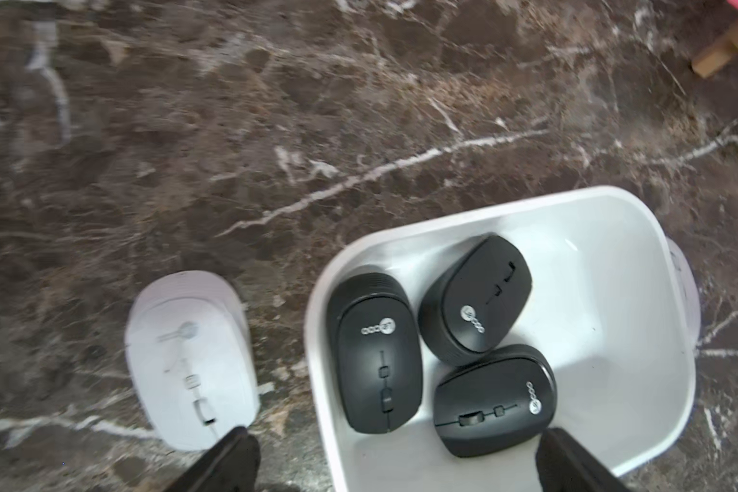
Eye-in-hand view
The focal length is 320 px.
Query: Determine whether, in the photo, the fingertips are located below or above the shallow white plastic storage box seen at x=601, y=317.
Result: below
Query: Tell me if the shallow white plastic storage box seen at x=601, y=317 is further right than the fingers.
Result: yep
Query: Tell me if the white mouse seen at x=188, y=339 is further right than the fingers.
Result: nope
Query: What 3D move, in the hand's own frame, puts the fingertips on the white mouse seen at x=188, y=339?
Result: 4.5 inches left / 1.1 inches down / 3.0 inches forward
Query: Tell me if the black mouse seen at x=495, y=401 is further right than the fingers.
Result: yep
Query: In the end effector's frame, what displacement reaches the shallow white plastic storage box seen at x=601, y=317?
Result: 6.7 inches right / 2.9 inches down / 6.2 inches forward
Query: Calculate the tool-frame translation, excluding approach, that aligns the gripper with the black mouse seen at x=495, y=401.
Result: 2.6 inches right / 3.4 inches down
